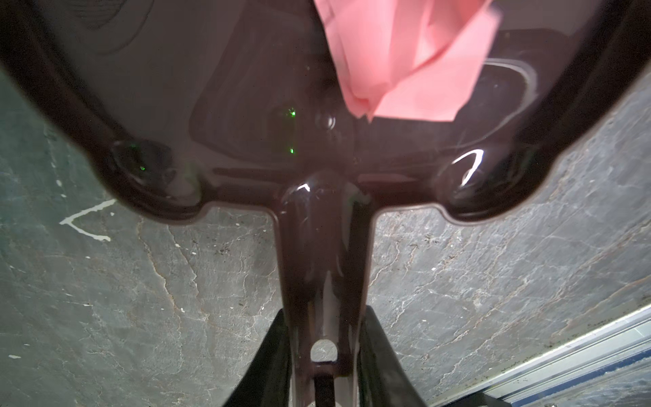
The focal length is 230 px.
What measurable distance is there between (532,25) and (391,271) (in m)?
0.120

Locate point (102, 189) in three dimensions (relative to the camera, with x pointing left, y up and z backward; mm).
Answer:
(113, 2, -115)

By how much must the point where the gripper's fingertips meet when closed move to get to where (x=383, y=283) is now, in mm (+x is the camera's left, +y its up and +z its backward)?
(-39, -4, -54)

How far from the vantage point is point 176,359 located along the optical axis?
0.204 m

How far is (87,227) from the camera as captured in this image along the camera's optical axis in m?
0.128

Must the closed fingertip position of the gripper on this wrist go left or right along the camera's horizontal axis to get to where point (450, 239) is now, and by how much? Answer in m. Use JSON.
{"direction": "right", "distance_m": 0.071}

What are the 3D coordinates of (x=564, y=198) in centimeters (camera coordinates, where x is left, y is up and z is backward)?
(-12.0, -0.3, -11.4)

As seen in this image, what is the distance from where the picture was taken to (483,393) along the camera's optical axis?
0.756ft

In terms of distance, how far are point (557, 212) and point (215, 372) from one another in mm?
288

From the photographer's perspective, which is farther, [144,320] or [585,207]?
[144,320]

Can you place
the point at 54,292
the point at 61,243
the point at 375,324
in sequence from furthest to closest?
the point at 54,292
the point at 61,243
the point at 375,324

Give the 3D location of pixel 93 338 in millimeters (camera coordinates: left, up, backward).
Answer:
(192, -113, -188)

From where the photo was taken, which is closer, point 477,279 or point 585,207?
point 585,207

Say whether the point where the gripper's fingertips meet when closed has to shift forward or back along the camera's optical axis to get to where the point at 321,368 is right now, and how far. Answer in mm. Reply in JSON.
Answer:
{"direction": "back", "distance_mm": 30}

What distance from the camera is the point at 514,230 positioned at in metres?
0.124

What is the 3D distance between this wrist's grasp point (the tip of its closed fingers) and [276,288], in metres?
0.066

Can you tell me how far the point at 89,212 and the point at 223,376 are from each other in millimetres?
188

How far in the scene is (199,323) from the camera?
17.5 cm

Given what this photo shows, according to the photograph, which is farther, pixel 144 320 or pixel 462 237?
pixel 144 320

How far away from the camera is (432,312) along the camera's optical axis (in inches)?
6.42

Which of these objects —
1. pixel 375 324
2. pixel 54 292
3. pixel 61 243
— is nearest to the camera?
pixel 375 324

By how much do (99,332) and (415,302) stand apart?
24.8 cm

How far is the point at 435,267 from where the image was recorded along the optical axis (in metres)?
0.139

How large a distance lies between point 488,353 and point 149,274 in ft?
0.870

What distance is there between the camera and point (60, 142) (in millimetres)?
103

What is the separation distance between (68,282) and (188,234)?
10.3cm

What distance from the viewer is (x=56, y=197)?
118 millimetres
